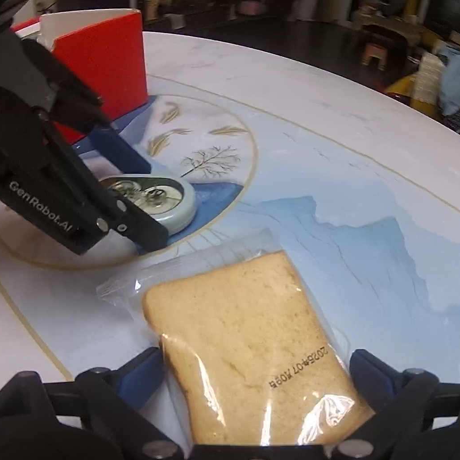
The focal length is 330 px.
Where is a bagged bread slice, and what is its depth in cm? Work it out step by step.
Position in the image: (259, 372)
Edge pixels: (181, 388), (324, 332)
Size in the image = √((324 − 181)² + (388 − 332)²) = 154 px
Physical size ≈ 6.4 cm
Distance = focal length × physical size ÷ size in the image = 330 × 6.4 ÷ 154 = 13.7 cm
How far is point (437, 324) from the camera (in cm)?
19.4
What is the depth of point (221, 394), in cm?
12.3
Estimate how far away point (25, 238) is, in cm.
20.2
